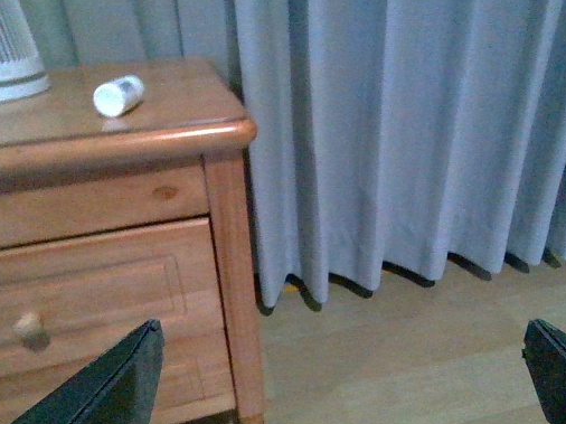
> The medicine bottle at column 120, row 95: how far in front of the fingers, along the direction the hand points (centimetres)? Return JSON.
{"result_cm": 35.4}
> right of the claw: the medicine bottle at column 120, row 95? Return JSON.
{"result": false}
